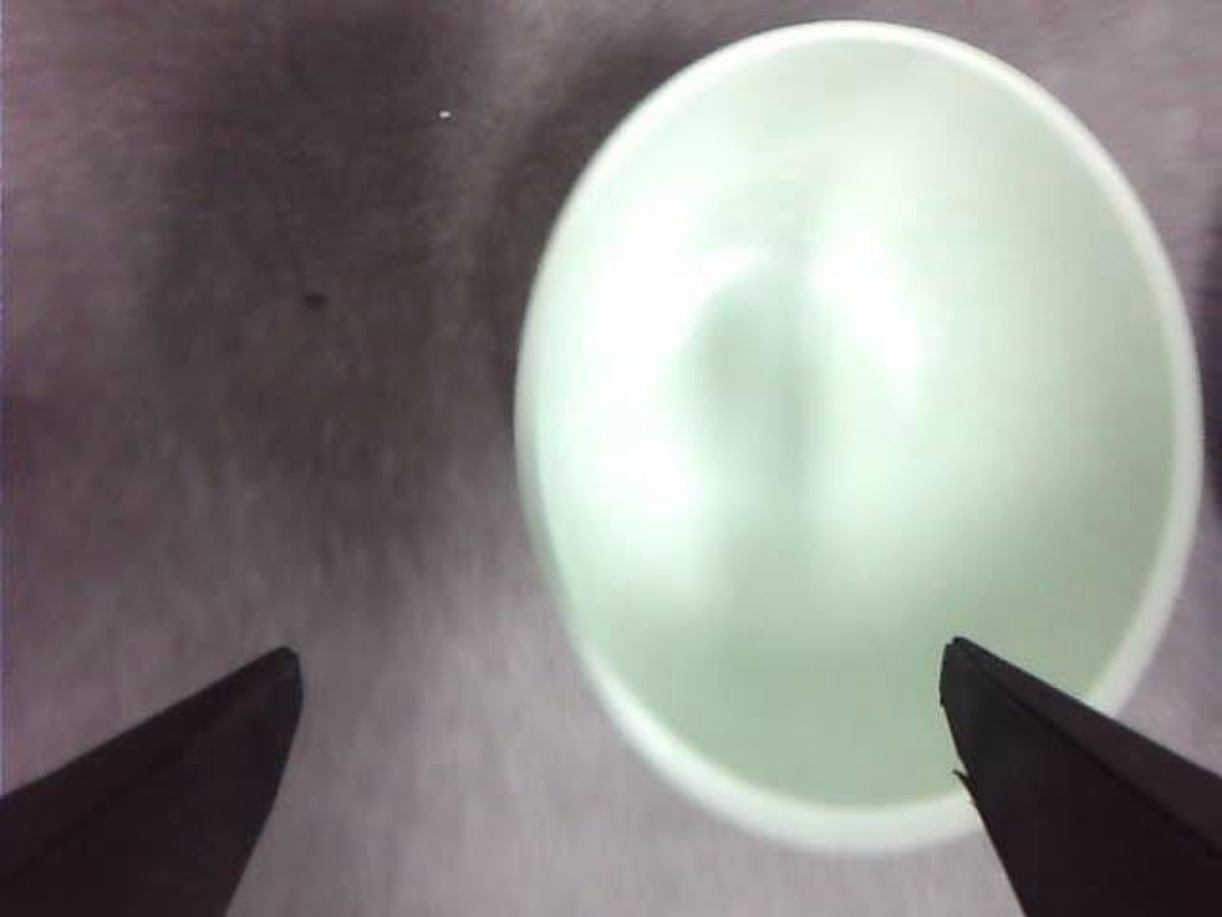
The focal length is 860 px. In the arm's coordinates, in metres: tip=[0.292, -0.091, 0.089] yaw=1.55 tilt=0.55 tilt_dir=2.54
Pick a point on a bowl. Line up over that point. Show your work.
Bowl: pixel (860, 392)
Going straight down, the gripper lands at: (530, 624)
Gap right in the picture ≈ 0.080 m
Gap up in the picture ≈ 0.054 m
Picture right, in the arm's axes = (cos(yaw), sin(yaw)) = (cos(1.55), sin(1.55)) = (0.021, 1.000)
Picture up, in the arm's axes = (-sin(yaw), cos(yaw)) = (-1.000, 0.021)
Move = gap right × picture right + gap up × picture up = 0.080 × (0.021, 1.000) + 0.054 × (-1.000, 0.021) = (-0.052, 0.081) m
Goal = tip + move = (0.292, -0.091) + (-0.052, 0.081) = (0.240, -0.010) m
Distance to move = √((-0.052)² + 0.081²) = 0.096 m
Lined up to begin with (within 0.02 m)? 0.096 ≥ 0.02, so no
